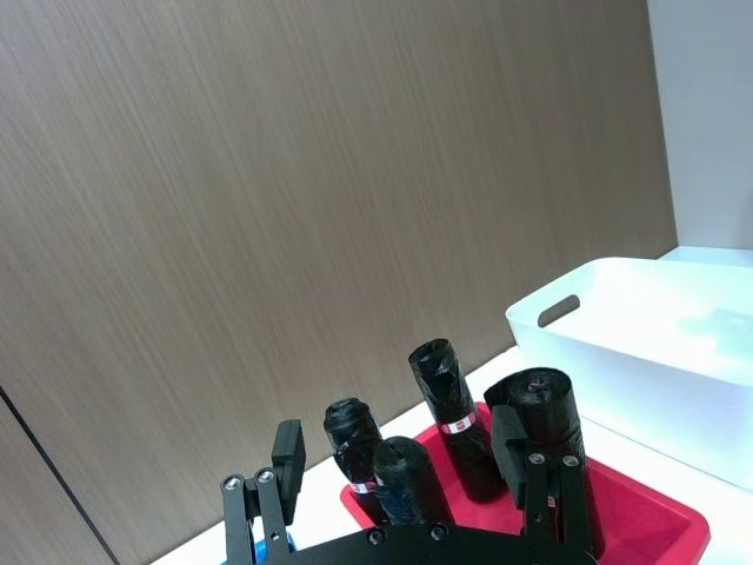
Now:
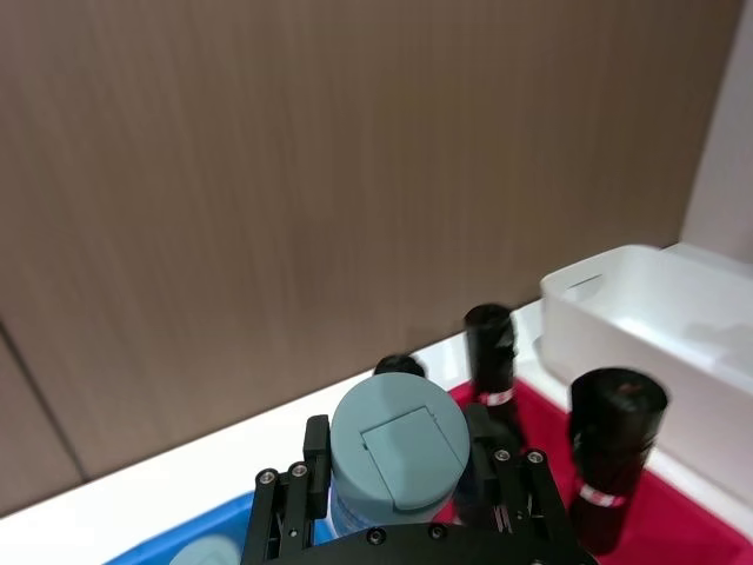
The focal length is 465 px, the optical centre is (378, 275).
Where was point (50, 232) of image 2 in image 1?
[62, 355]
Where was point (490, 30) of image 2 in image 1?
[399, 112]
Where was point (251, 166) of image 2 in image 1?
[216, 269]
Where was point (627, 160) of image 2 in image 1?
[583, 183]
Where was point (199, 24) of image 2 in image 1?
[152, 173]
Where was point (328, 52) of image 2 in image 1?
[261, 166]
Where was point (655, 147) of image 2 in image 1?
[609, 165]
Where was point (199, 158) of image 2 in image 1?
[171, 272]
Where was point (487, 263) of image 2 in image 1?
[466, 307]
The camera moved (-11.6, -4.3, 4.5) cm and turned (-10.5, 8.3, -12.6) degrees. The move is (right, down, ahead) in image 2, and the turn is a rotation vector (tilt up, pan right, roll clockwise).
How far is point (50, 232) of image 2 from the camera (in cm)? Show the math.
Match in image 1: (62, 355)
Lens distortion: small
With the camera's turn undone = (62, 355) rotated by (10.5, -8.3, 12.6) degrees = (-49, 187)
Disparity in x = -49 − 50 = -99 px
Pixels from centre = -49 − 378 = -427 px
Depth = (focal length × move right − pixels from centre × move ahead) ÷ disparity = (465 × (-11.6) − (-427) × 4.5) ÷ (-99) = (-5394 − (-1921.5)) ÷ (-99) = -3472.5 ÷ (-99) = 35.1 cm
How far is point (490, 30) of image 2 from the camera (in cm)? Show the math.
Match in image 1: (399, 112)
Lens distortion: small
With the camera's turn undone = (399, 112) rotated by (10.5, -8.3, 12.6) degrees = (379, 11)
Disparity in x = 379 − 490 = -111 px
Pixels from centre = 379 − 378 = 1 px
Depth = (focal length × move right − pixels from centre × move ahead) ÷ disparity = (465 × (-11.6) − 1 × 4.5) ÷ (-111) = (-5394 − 4.5) ÷ (-111) = -5398.5 ÷ (-111) = 48.6 cm
